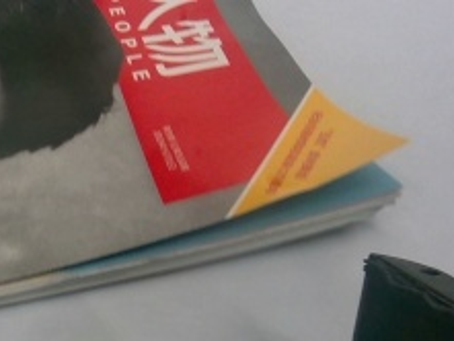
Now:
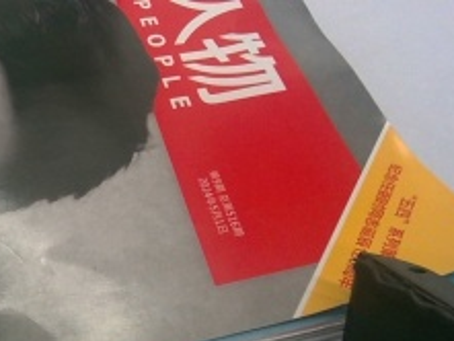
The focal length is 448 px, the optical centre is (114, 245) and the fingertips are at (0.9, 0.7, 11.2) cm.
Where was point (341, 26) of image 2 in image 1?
[280, 15]
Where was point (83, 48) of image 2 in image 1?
[60, 33]
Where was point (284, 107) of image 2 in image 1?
[227, 77]
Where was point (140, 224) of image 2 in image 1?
[104, 166]
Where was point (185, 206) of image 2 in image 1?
[142, 152]
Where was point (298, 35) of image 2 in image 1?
[242, 22]
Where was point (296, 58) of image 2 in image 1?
[239, 40]
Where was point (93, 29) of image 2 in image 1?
[69, 18]
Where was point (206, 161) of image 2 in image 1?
[160, 118]
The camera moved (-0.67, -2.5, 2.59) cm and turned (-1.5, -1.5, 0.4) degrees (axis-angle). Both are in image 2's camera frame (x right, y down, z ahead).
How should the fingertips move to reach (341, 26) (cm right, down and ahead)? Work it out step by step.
Match in image 1: (280, 15)
Lens distortion: small
With the camera's turn undone = (280, 15) rotated by (1.5, 1.5, -0.4) degrees = (294, -4)
Disparity in x = 294 - 341 = -47 px
Pixels from centre = 294 - 114 = 180 px
Depth = (focal length * move right - pixels from centre * move ahead) / disparity = (448 * (-0.67) - 180 * 2.59) / (-47) = (-300.16 - 466.2) / (-47) = -766.36 / (-47) = 16.3 cm
Right of the camera ≈ 8.4 cm
Down from the camera ≈ -8.1 cm
Offset = (right, down, depth) - fingertips = (8.4, -8.1, 16.3) - (0.9, 0.7, 11.2) = (7.5, -8.8, 5.1) cm
Is that point where the fingertips would close? no
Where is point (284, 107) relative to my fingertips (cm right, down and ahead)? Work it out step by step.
Match in image 1: (227, 77)
Lens distortion: small
With the camera's turn undone = (227, 77) rotated by (1.5, 1.5, -0.4) degrees = (240, 61)
Disparity in y = 61 - 107 = -46 px
Pixels from centre = 61 - 245 = -184 px
Depth = (focal length * move down - pixels from centre * move ahead) / disparity = (448 * (-2.5) - (-184) * 2.59) / (-46) = (-1120 - (-476.56)) / (-46) = -643.44 / (-46) = 14.0 cm
Right of the camera = (x - centre x) * depth / focal length = (284 - 114) * 14.0 / 448 = 5.3 cm
Down from the camera = (y - centre y) * depth / focal length = (107 - 245) * 14.0 / 448 = -4.3 cm
Offset = (right, down, depth) - fingertips = (5.3, -4.3, 14.0) - (0.9, 0.7, 11.2) = (4.4, -5.0, 2.8) cm
Is that point where the fingertips would close? no
